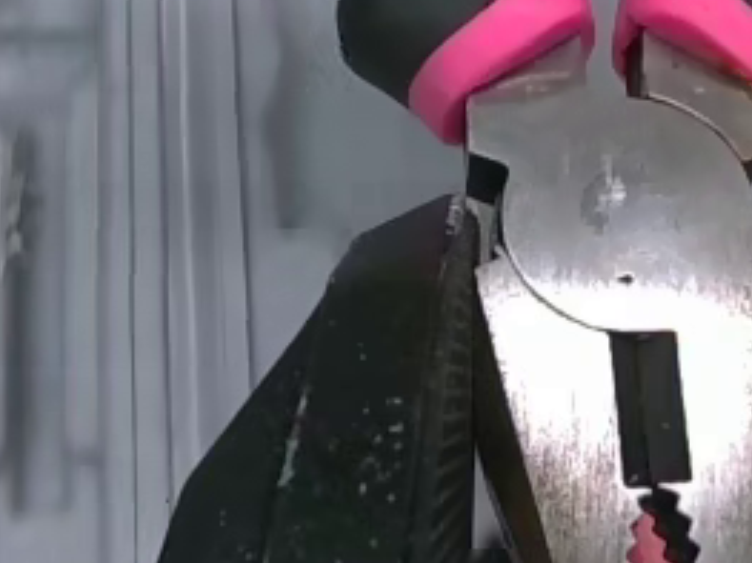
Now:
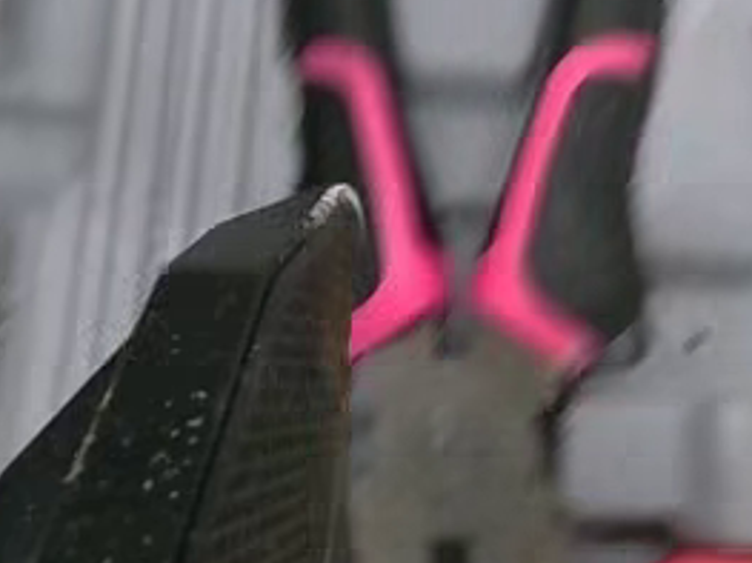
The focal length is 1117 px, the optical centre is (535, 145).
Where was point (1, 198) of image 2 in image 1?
[16, 111]
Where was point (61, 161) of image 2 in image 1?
[67, 74]
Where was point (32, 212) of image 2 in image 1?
[50, 118]
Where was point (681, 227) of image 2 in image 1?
hidden
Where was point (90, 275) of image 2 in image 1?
[114, 154]
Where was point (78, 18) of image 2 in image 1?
out of view
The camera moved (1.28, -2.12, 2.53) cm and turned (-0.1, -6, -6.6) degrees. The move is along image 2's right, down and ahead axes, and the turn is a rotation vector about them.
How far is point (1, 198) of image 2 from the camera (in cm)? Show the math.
Match in image 1: (16, 111)
Lens distortion: small
Without the rotation = (16, 111) rotated by (0.1, 6, 6.6) degrees = (159, 60)
Disparity in x = 159 - 1 = 158 px
Pixels from centre = 159 - 535 = -376 px
Depth = (focal length * move right - pixels from centre * move ahead) / disparity = (1117 * 1.28 - (-376) * 2.53) / 158 = (1429.76 - (-951.28)) / 158 = 2381.04 / 158 = 15.1 cm
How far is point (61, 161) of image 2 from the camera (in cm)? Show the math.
Match in image 1: (67, 74)
Lens distortion: small
Without the rotation = (67, 74) rotated by (0.1, 6, 6.6) degrees = (210, 30)
Disparity in x = 210 - 61 = 149 px
Pixels from centre = 210 - 535 = -325 px
Depth = (focal length * move right - pixels from centre * move ahead) / disparity = (1117 * 1.28 - (-325) * 2.53) / 149 = (1429.76 - (-822.25)) / 149 = 2252.01 / 149 = 15.1 cm
